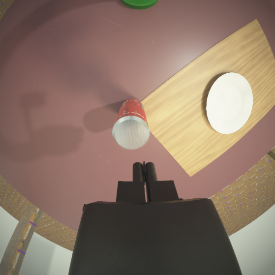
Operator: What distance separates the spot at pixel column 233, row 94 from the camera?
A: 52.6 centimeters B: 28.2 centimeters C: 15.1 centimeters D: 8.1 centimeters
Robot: B
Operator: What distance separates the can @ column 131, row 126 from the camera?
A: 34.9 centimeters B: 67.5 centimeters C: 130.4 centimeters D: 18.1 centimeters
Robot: D
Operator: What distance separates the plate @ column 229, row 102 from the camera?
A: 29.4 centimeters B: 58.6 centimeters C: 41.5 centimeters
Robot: A
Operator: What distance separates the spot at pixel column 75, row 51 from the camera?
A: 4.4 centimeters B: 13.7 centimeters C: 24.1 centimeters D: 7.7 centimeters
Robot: C
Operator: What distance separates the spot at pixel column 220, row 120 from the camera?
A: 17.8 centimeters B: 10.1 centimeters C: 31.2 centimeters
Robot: C
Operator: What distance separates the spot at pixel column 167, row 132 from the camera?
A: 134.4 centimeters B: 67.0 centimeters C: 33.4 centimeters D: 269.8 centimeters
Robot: C
